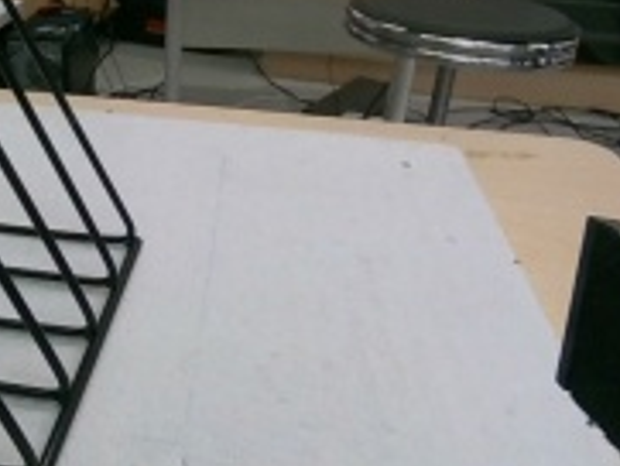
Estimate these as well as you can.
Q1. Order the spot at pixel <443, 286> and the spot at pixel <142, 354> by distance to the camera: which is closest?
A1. The spot at pixel <142, 354>.

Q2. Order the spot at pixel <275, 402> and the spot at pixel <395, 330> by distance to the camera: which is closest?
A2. The spot at pixel <275, 402>.

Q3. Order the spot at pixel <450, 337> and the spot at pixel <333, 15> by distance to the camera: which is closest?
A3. The spot at pixel <450, 337>.

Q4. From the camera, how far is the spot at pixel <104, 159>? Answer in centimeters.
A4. 36.7 cm.

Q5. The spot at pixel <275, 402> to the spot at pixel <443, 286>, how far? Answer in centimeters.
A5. 10.2 cm.

